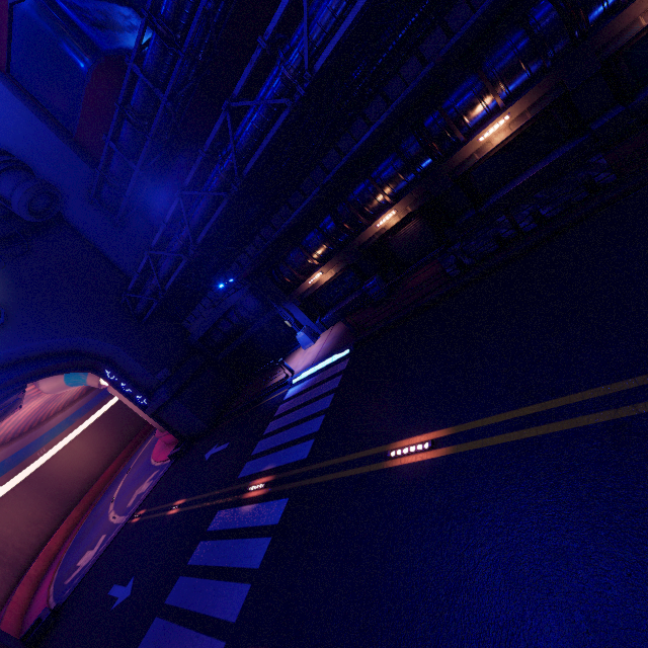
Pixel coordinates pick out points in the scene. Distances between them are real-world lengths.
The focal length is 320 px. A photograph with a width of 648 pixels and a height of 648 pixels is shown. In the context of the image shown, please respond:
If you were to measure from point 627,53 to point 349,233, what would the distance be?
10883mm

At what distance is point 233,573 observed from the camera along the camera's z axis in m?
8.56

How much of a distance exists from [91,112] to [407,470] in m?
28.2

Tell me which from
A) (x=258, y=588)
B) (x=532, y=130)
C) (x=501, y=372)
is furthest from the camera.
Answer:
(x=532, y=130)

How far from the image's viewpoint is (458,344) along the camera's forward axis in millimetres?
8898

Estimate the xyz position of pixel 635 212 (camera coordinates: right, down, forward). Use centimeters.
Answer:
(738, -265, 768)

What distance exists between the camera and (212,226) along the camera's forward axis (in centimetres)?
1762

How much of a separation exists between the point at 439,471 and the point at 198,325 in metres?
20.9

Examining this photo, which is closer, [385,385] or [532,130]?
[385,385]

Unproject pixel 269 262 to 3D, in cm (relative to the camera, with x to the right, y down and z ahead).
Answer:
(-303, -342, 1811)

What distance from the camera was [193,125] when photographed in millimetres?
22531

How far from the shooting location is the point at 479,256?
11.3 metres

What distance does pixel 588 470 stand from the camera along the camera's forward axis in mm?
4441

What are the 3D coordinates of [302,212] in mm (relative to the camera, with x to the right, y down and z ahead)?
(-881, -4527, 13109)

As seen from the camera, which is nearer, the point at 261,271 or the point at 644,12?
the point at 644,12

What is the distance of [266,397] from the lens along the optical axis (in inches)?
747

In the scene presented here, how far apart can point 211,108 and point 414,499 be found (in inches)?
1147

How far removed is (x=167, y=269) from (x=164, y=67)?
34.1ft

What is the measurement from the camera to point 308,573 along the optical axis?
22.0 feet

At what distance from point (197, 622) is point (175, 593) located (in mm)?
2399

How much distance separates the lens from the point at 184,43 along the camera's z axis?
15.2 metres

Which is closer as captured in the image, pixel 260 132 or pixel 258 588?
pixel 258 588

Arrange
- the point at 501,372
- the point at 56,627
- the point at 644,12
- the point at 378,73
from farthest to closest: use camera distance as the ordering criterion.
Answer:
the point at 56,627 > the point at 378,73 > the point at 644,12 > the point at 501,372
